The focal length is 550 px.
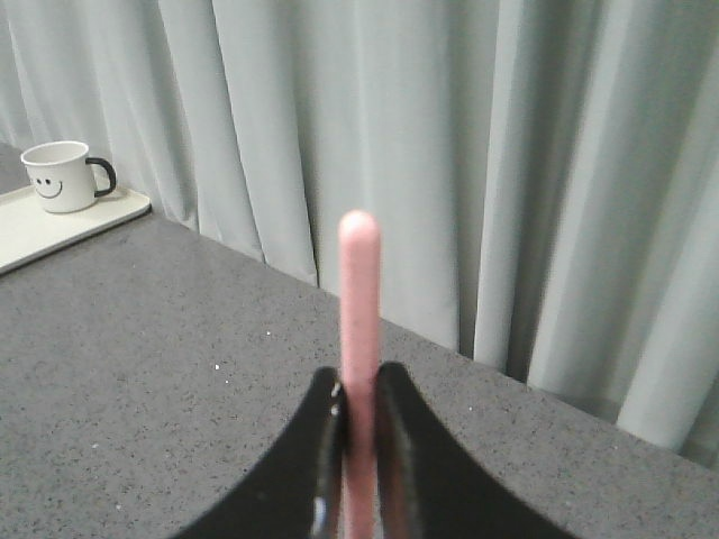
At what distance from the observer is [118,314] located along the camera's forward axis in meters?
0.654

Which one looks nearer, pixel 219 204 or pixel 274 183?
pixel 274 183

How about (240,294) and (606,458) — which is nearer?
(606,458)

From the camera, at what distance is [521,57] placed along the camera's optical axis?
1.364ft

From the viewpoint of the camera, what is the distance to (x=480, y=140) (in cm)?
49.5

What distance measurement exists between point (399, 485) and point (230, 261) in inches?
27.65

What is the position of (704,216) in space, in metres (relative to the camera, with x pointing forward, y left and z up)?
(0.395, -0.247, 0.029)

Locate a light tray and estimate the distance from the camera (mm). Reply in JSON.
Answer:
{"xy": [67, 228], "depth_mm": 820}

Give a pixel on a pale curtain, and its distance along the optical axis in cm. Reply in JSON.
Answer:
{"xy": [506, 168], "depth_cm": 46.3}

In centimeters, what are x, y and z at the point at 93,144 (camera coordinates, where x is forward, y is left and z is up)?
(91.6, 43.1, 18.4)

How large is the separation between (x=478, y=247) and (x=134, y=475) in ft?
1.205

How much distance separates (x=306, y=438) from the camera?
84 mm

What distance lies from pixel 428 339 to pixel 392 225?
0.139 m

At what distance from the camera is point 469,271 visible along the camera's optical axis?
55.9 centimetres

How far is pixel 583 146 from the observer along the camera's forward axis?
43.0 centimetres

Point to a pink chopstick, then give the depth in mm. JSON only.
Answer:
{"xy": [360, 303], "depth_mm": 98}

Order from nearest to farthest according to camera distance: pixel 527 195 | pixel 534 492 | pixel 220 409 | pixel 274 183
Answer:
1. pixel 534 492
2. pixel 527 195
3. pixel 220 409
4. pixel 274 183

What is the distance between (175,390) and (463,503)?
532 mm

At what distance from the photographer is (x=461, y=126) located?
492mm

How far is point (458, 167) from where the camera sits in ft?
1.669
